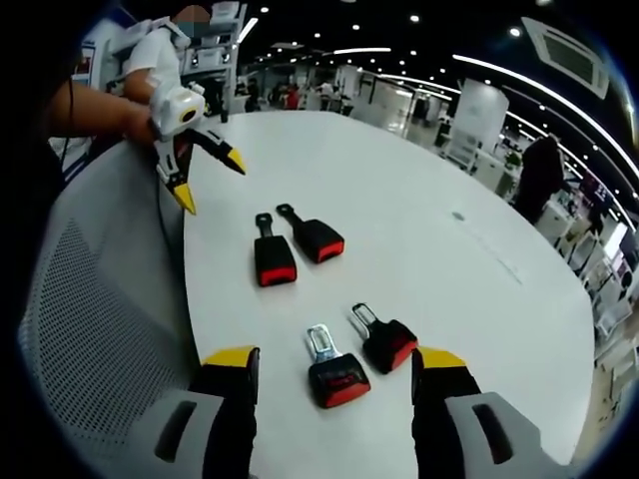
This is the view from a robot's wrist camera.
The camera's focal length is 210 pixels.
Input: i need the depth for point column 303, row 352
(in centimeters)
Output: roughly 21.3 cm
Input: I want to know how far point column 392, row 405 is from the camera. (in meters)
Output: roughly 0.175 m
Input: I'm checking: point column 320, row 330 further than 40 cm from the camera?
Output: nope
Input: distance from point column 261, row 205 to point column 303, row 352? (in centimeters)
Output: roughly 29.5 cm
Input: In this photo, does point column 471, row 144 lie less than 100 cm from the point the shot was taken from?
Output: nope
